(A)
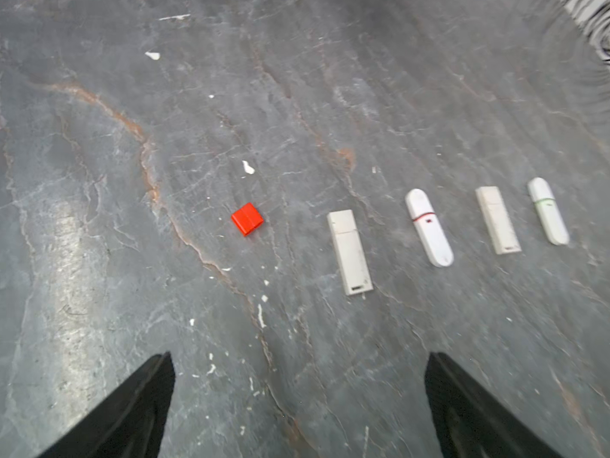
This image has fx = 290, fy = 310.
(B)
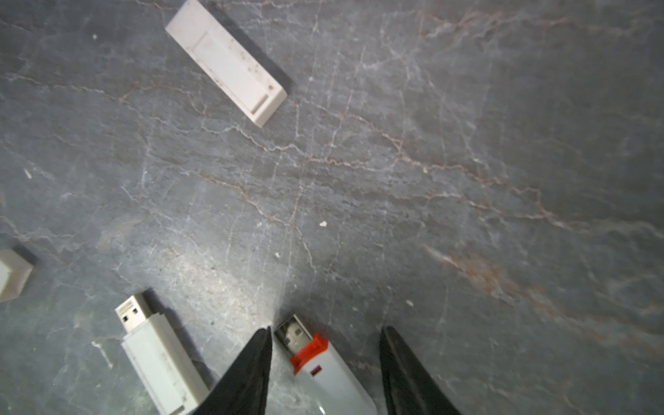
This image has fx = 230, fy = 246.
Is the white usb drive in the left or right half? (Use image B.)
left
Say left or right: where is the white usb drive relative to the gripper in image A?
right
